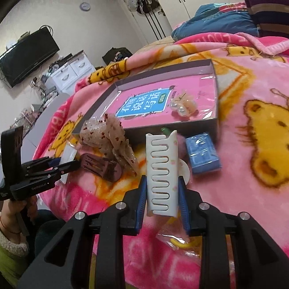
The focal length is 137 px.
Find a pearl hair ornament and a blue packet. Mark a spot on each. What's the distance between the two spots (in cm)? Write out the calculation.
Pearl hair ornament: at (183, 106), depth ≈ 20.1 cm
Blue packet: at (202, 153), depth ≈ 13.5 cm
Gap across the image ≈ 6.8 cm
Depth gap = 20.1 − 13.5 = 6.6 cm
Total distance = √(gap across the image² + depth gap²) = √(6.8² + 6.6²) = 9.5 cm
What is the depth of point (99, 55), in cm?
169.7
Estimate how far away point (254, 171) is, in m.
0.120
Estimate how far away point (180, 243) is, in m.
0.108
